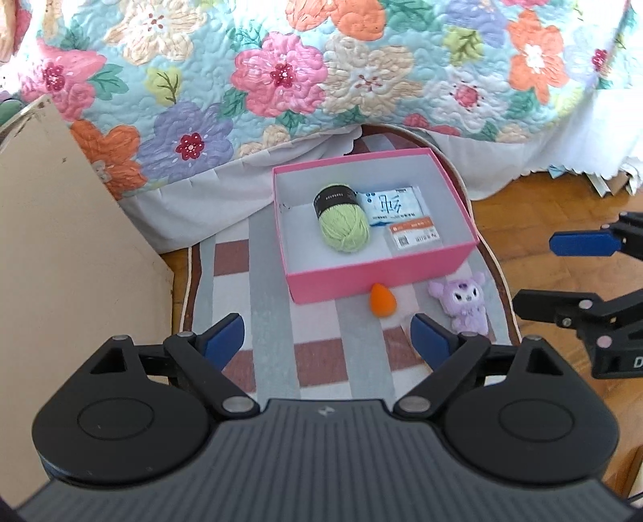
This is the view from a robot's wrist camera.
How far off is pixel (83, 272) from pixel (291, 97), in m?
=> 0.389 m
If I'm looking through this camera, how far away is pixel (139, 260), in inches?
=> 15.0 in
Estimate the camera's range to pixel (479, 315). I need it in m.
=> 0.408 m
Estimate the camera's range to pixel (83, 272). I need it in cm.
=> 24.8 cm
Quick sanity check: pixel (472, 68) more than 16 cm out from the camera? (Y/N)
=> Y
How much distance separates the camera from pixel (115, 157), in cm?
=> 34.1 cm
